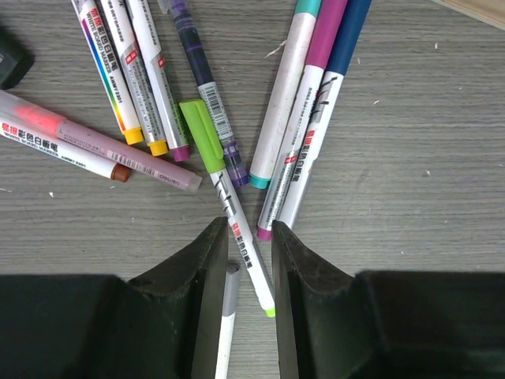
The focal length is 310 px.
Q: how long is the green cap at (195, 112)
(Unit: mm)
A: 40 mm.
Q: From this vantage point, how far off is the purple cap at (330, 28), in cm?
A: 15.2 cm.
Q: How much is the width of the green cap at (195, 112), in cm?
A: 1.2 cm.
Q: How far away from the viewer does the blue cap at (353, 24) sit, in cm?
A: 15.4 cm.
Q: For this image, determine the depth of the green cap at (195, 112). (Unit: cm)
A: 16.1 cm.
